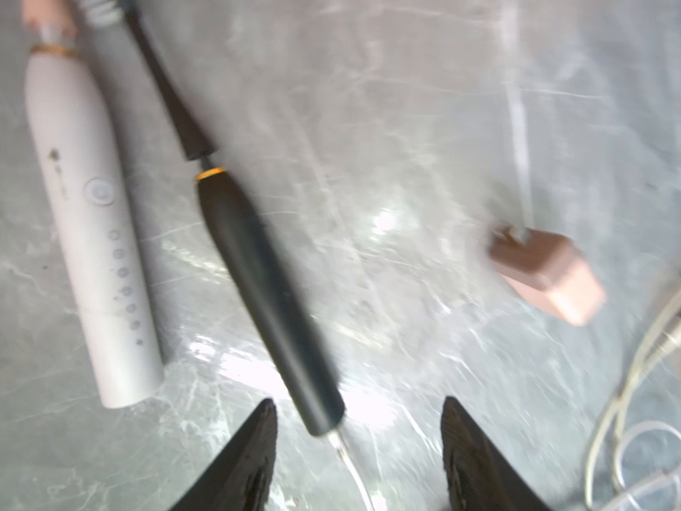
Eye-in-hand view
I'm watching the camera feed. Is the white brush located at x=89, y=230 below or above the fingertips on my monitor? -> above
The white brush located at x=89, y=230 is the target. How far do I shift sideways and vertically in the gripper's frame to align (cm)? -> left 11 cm and up 4 cm
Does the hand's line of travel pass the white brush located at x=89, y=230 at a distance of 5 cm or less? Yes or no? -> no
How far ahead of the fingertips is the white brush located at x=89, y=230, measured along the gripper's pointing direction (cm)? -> around 4 cm
